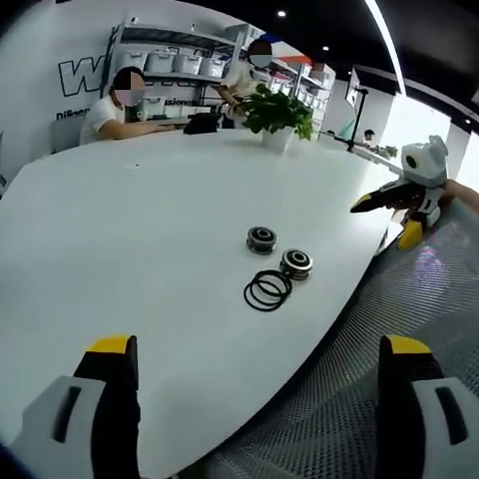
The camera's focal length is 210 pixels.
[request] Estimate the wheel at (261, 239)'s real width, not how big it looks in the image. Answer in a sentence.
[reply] Measured across, the wheel at (261, 239) comes to 4 cm.
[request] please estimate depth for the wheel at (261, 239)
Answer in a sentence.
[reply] The distance from the camera to the wheel at (261, 239) is 29 cm.
